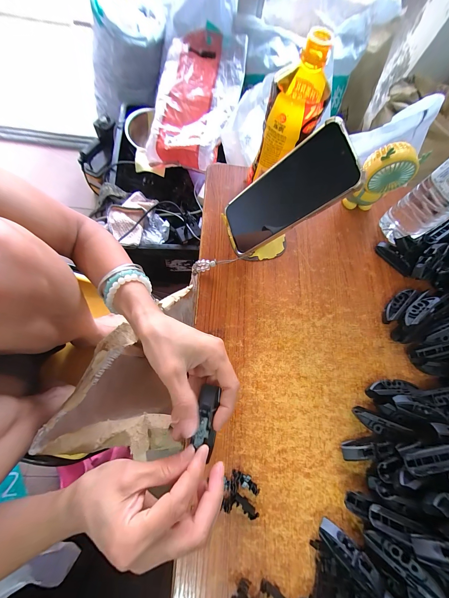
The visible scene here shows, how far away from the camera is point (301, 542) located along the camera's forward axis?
0.259m

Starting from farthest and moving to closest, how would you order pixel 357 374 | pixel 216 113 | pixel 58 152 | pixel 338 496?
pixel 58 152
pixel 216 113
pixel 357 374
pixel 338 496

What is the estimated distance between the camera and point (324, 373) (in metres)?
0.320

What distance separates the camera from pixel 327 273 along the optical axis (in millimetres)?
371

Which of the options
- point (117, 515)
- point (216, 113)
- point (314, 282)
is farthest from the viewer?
point (216, 113)

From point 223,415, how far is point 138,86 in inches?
49.40

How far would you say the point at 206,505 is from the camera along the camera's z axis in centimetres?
17.8

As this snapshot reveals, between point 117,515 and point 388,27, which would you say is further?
point 388,27

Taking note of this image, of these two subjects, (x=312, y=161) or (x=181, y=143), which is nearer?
(x=312, y=161)

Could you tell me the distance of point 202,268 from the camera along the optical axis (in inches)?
13.53

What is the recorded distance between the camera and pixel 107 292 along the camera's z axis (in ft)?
0.868

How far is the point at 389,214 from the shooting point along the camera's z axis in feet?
1.292

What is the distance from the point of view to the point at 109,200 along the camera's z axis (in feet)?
2.286

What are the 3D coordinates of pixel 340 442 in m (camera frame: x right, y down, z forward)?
(0.148, 0.183, 0.295)

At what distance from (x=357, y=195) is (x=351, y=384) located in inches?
11.80

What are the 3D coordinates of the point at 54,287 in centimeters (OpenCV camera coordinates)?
(-16.7, -1.1, 22.7)

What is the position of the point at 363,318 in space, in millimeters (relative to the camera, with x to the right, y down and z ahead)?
(211, 30, 353)

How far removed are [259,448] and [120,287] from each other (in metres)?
0.254

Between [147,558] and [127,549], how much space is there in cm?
1.9

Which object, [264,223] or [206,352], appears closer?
[206,352]

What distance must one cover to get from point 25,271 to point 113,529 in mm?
202

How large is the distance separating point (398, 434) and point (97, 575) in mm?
670

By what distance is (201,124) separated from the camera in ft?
2.234
